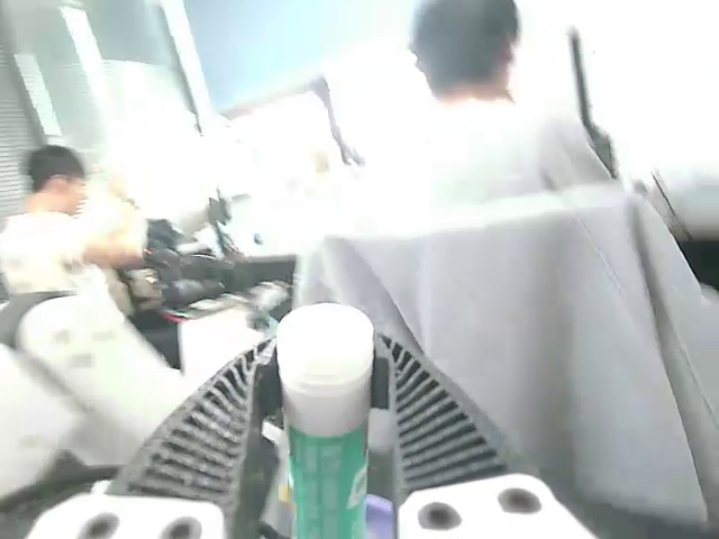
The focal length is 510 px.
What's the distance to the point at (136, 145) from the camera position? Approximately 279.1 cm
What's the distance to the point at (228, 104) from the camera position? Approximately 280.1 cm
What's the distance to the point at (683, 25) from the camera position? Approximately 149.1 cm
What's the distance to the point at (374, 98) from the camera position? Approximately 232.9 cm
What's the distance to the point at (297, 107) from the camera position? Approximately 257.3 cm
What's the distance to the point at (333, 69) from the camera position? Approximately 242.1 cm
